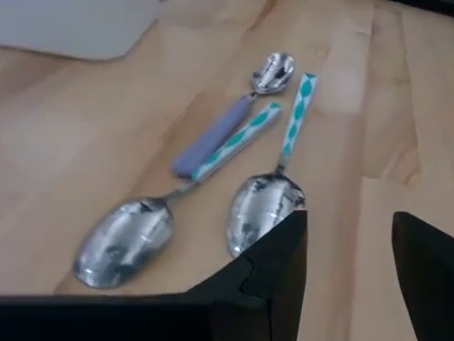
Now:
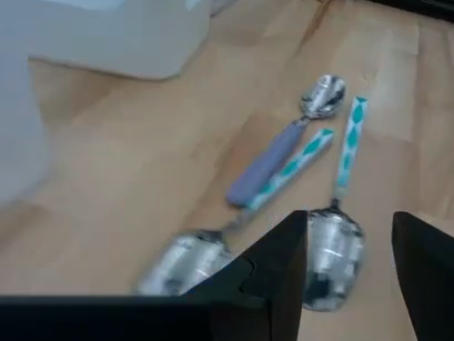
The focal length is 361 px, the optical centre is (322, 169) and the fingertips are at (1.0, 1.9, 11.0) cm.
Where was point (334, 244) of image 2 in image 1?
[278, 208]
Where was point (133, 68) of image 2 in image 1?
[76, 50]
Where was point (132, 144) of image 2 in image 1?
[75, 122]
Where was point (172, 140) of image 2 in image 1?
[117, 117]
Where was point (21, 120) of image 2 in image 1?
out of view
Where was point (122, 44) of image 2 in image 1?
[62, 24]
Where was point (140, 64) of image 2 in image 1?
[84, 46]
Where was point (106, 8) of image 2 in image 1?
out of view
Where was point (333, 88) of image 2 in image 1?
[283, 65]
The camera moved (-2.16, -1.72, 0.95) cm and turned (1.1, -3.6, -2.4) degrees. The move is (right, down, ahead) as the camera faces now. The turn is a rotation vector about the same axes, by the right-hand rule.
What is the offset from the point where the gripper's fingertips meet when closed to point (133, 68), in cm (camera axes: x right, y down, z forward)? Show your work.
Match in image 1: (76, 50)
Lens distortion: small, but the parallax is too slight for a reliable depth
Depth by eye ≈ 29.2 cm
Right of the camera ≈ -15.4 cm
Down from the camera ≈ -8.3 cm
From the fingertips = (right, down, depth) − fingertips = (-15.4, -8.3, 29.2) − (1.0, 1.9, 11.0) = (-16.4, -10.2, 18.2) cm
Would the fingertips close on that exact spot? no
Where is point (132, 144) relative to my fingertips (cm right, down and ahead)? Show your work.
Match in image 1: (75, 122)
Lens distortion: small
Without the rotation = (75, 122) rotated by (-1.1, 3.6, 2.4) degrees = (109, 121)
Disparity in x = 109 − 132 = -23 px
Pixels from centre = 109 − 322 = -213 px
Depth = (focal length × move right − pixels from centre × move ahead) / disparity = (361 × (-2.16) − (-213) × 0.95) / (-23) = (-779.76 − (-202.35)) / (-23) = -577.41 / (-23) = 25.1 cm
Right of the camera = (x − centre x) × depth / focal length = (132 − 322) × 25.1 / 361 = -13.2 cm
Down from the camera = (y − centre y) × depth / focal length = (144 − 169) × 25.1 / 361 = -1.7 cm
From the fingertips = (right, down, depth) − fingertips = (-13.2, -1.7, 25.1) − (1.0, 1.9, 11.0) = (-14.2, -3.6, 14.1) cm
Would the fingertips close on that exact spot? no
